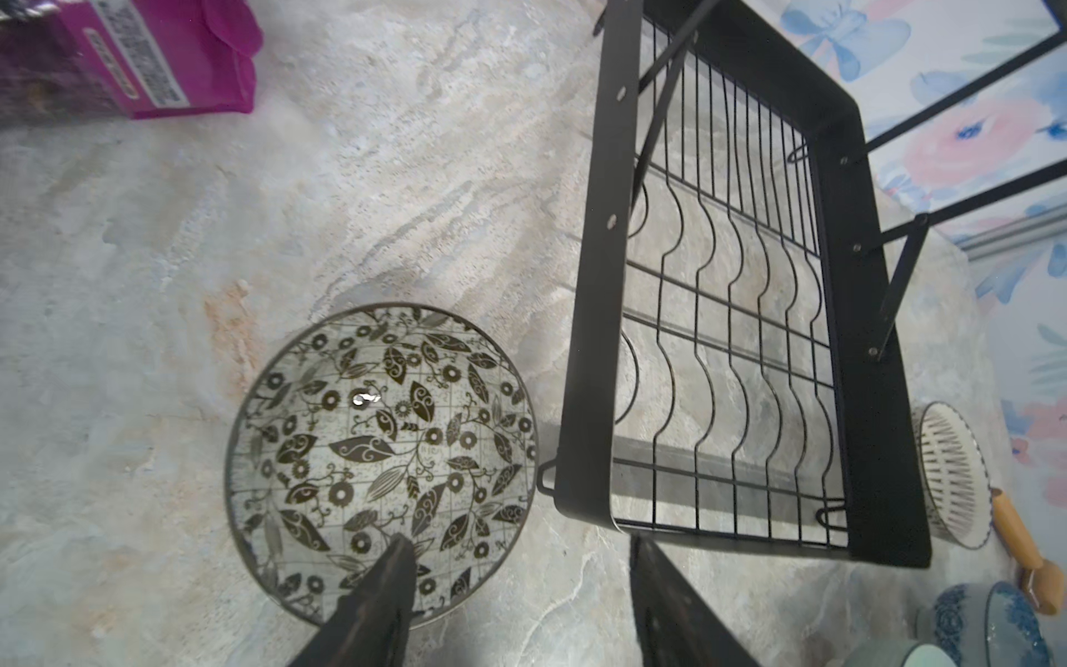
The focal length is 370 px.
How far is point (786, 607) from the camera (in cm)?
28.5
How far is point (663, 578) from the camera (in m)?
0.076
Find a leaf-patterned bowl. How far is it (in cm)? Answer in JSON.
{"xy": [382, 444], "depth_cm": 19.2}
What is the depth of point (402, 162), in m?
0.234
